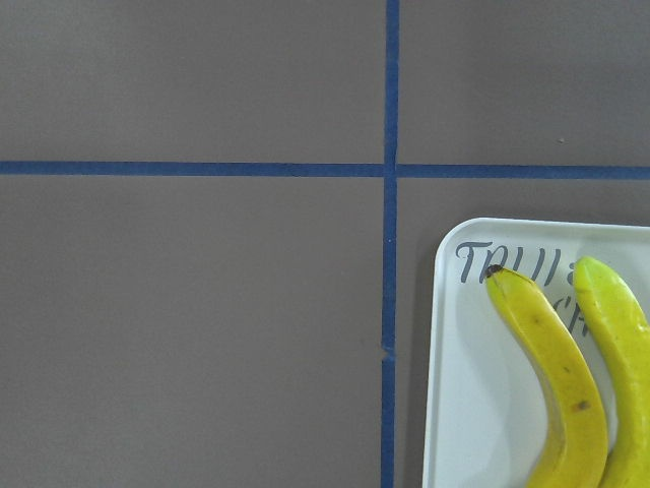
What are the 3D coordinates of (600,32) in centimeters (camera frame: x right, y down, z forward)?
(20.7, -16.1, 35.3)

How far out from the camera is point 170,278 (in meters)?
0.350

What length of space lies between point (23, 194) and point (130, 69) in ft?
0.399

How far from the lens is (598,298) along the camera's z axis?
0.331 metres

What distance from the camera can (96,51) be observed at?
0.349 m

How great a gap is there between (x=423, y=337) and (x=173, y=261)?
0.194m

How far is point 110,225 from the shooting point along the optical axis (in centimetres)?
35.0

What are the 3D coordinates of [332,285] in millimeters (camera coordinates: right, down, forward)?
(5, 29, 352)

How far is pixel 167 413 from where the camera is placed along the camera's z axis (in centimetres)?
35.1

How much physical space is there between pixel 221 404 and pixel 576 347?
0.256 m

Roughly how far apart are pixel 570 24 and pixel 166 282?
358mm

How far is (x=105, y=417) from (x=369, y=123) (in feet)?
0.962

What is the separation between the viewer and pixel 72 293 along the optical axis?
349 mm

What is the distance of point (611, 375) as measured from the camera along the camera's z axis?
34.3cm

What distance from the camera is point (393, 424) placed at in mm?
352

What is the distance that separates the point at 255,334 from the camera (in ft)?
1.152

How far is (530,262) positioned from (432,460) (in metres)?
0.163

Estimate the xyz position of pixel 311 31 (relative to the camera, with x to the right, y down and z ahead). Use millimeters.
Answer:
(-11, -160, 350)
